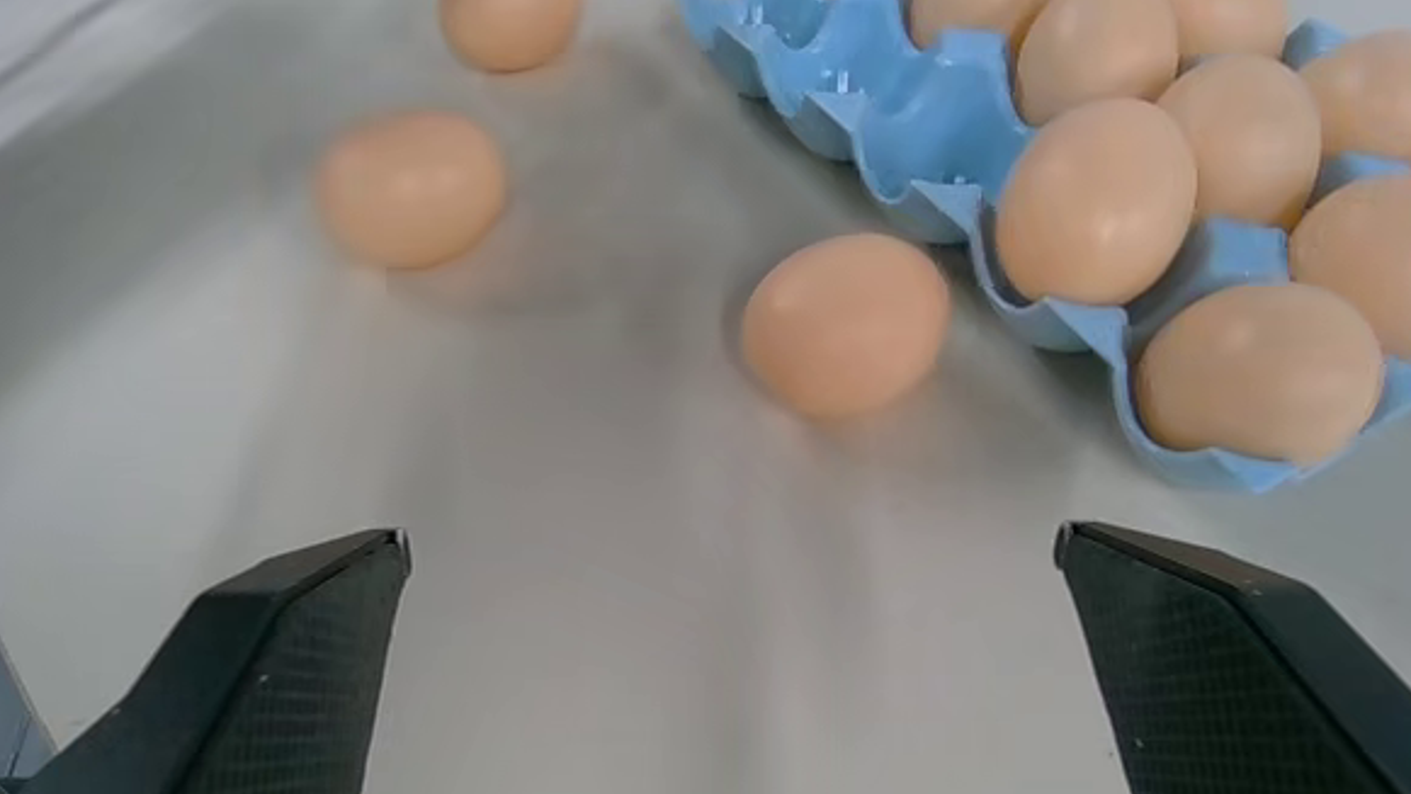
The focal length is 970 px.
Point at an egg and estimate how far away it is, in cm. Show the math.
Location: (1096, 207)
Edge pixels: (1096, 103), (1096, 304)
Size in pixels = 304 - 103 = 201 px
Actual size ~ 4.8 cm
Depth = focal length * actual size / size in pixels = 970 * 4.8 / 201 = 23.2 cm
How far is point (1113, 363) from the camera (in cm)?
21.4
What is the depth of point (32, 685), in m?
0.200
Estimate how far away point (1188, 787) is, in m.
0.078
